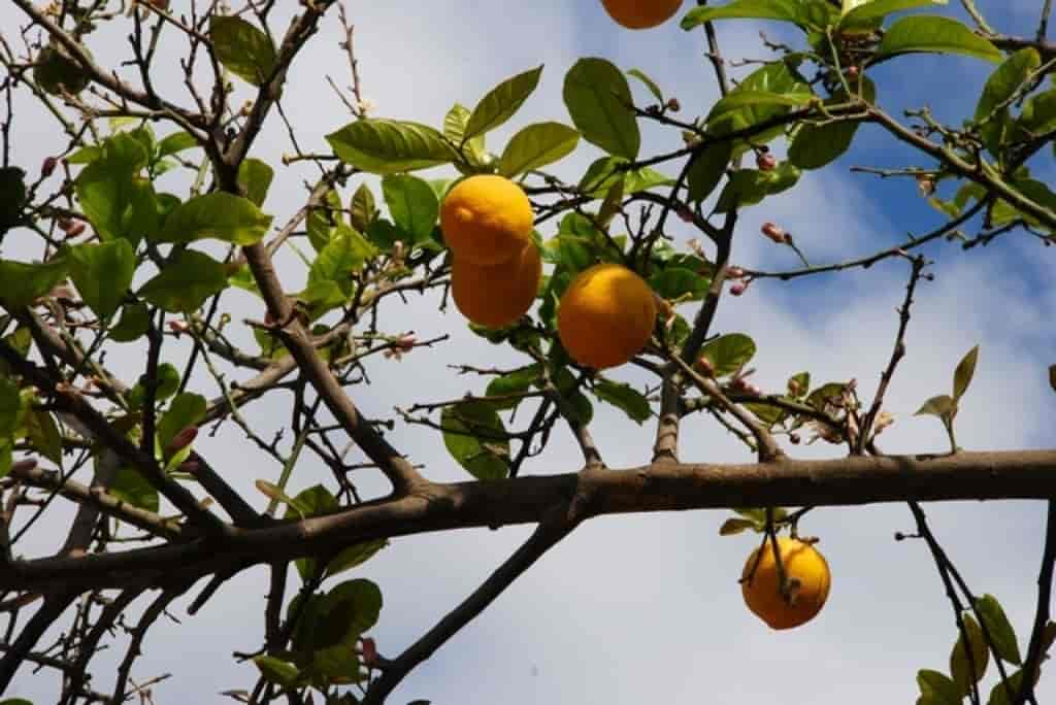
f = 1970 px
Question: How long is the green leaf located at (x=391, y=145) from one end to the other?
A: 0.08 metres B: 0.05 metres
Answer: A

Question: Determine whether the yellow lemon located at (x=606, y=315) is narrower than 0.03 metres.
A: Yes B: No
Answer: B

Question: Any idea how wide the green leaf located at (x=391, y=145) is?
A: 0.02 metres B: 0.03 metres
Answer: B

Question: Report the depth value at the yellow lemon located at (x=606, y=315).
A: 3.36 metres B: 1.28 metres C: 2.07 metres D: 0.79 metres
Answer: B

